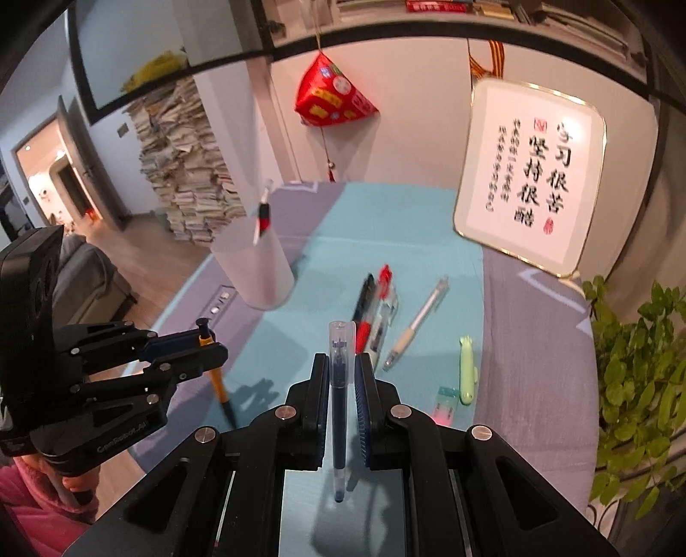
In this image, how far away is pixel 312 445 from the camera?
70 mm

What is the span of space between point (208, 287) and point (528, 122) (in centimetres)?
51.2

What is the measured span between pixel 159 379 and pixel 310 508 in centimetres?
15.9

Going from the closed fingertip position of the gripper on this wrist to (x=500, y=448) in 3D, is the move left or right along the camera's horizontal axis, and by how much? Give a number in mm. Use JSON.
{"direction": "right", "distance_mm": 45}

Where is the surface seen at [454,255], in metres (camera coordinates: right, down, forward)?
(0.150, -0.050, 0.325)

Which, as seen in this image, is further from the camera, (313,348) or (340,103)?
(340,103)

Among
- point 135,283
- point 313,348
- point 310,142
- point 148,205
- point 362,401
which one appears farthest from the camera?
point 148,205

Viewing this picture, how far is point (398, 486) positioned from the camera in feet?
0.55

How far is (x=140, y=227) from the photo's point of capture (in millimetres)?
2090

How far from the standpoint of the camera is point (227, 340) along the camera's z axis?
0.30m

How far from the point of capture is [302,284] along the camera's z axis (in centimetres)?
34.0

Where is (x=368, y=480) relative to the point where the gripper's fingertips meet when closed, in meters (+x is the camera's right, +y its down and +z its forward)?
(0.022, 0.117, 0.046)

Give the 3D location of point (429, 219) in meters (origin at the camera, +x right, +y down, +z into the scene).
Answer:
(0.138, -0.115, 0.384)

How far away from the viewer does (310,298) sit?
0.32 m

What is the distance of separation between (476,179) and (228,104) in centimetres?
71.8

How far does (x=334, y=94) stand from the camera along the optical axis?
1.488 ft

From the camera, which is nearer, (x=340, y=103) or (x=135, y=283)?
(x=340, y=103)

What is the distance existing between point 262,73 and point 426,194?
585 mm

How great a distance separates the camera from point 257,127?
2.069 ft

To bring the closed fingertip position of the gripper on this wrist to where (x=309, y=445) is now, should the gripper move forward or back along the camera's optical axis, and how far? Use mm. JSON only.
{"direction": "back", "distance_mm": 59}

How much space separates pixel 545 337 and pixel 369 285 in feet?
0.71

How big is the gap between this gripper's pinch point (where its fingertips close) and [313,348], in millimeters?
149

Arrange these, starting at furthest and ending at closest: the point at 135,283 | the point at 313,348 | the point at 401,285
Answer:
the point at 135,283 → the point at 401,285 → the point at 313,348

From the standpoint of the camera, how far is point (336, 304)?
307mm

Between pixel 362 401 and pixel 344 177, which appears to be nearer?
pixel 362 401

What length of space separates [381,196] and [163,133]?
1.18m

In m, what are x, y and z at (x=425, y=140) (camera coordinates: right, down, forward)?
(0.210, -0.379, 0.554)
